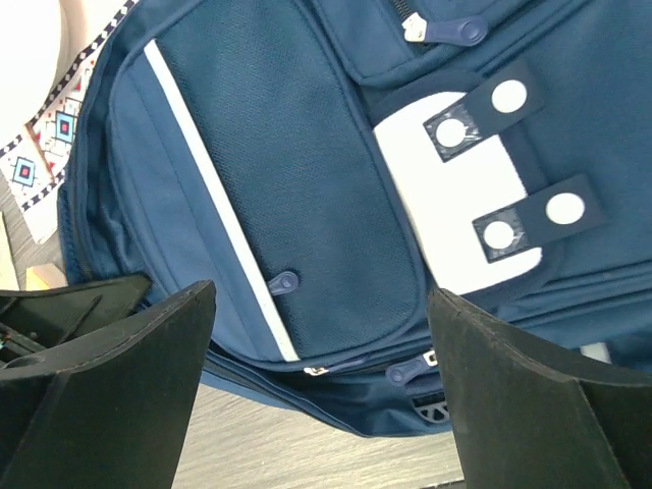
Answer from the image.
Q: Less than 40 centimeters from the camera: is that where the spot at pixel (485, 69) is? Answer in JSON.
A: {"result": true}
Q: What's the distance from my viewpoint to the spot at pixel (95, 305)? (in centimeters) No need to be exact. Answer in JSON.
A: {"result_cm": 28}
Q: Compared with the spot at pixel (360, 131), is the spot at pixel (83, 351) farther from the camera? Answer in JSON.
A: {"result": false}
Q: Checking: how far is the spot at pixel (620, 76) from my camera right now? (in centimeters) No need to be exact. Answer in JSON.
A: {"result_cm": 18}
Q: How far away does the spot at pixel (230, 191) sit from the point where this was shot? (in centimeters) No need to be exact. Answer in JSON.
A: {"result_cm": 25}
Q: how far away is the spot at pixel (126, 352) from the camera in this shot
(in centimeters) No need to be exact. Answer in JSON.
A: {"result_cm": 8}
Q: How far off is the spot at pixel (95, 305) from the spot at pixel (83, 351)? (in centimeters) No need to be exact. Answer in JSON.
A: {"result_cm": 23}
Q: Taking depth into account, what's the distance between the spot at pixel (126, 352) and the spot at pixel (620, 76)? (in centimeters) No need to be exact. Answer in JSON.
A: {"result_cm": 23}
